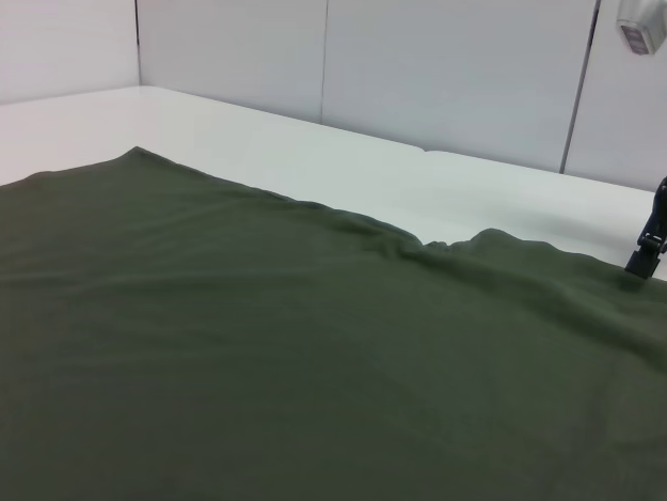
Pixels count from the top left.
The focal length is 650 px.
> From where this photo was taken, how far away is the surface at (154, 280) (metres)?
0.501 m
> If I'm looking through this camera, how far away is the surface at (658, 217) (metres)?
0.531 m
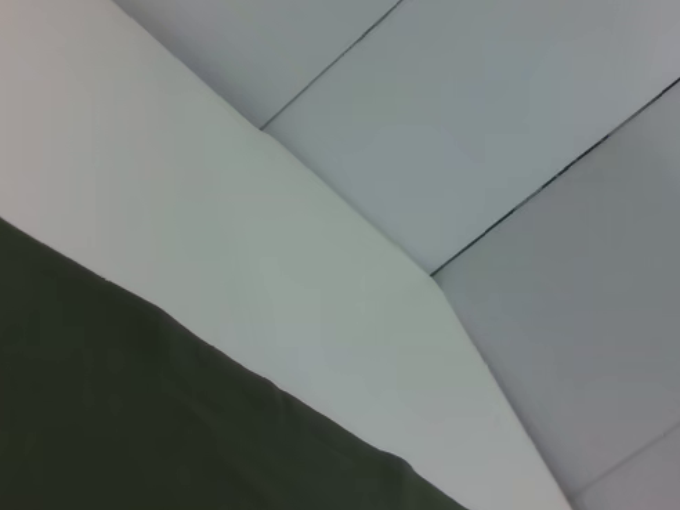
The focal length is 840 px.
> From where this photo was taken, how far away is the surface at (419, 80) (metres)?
1.009 m
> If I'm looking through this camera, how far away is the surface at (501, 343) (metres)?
1.129 m
